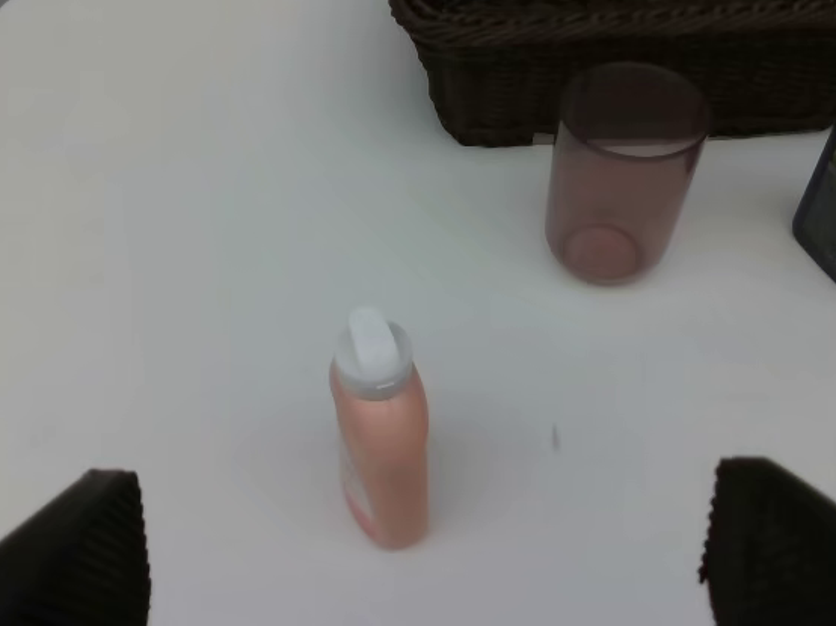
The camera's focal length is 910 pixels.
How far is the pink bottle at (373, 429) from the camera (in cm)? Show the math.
Physical size ≈ 3.3 cm
Opposite edges: (340, 433), (427, 423)
Size in the image = √((427 - 340)² + (433 - 423)²) = 88 px
Distance from the camera = focal length · physical size / size in the image = 910 · 3.3 / 88 = 34.1 cm
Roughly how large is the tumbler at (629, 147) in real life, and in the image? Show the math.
Physical size ≈ 10.9 cm
Opposite edges: (608, 283), (642, 64)
Size in the image = √((642 - 608)² + (283 - 64)²) = 222 px
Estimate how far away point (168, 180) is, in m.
0.53
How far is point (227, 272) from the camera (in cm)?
48.3
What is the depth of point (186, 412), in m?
0.43
